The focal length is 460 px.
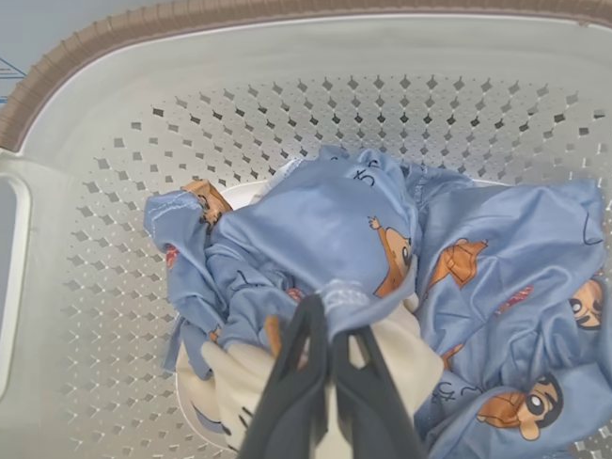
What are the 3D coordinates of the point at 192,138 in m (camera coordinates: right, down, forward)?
(-0.063, -0.051, 0.264)

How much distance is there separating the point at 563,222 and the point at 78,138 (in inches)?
9.30

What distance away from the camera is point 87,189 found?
0.236 m

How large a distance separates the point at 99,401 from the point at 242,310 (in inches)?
4.09

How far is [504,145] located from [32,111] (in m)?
0.224

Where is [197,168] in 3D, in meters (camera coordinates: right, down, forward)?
(-0.066, -0.037, 0.289)

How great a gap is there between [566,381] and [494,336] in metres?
0.036

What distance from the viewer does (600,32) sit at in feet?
0.535

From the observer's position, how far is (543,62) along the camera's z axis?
18.7cm

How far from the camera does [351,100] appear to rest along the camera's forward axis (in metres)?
0.235

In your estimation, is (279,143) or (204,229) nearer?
(204,229)

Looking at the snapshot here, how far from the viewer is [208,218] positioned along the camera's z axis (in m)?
0.221

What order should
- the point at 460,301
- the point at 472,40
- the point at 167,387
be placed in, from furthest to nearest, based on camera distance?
the point at 167,387 → the point at 460,301 → the point at 472,40

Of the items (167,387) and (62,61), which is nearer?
(62,61)

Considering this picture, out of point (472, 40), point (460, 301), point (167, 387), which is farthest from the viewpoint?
point (167, 387)

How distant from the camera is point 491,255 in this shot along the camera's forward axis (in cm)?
23.0

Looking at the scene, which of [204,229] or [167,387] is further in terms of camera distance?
[167,387]

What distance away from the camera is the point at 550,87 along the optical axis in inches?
7.77

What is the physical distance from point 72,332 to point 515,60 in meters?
0.238

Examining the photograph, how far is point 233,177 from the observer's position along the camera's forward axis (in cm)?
30.3

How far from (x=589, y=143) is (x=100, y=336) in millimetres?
261

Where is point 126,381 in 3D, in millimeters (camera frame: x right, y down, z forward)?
(-99, 85, 256)

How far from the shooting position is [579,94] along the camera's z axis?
194 millimetres
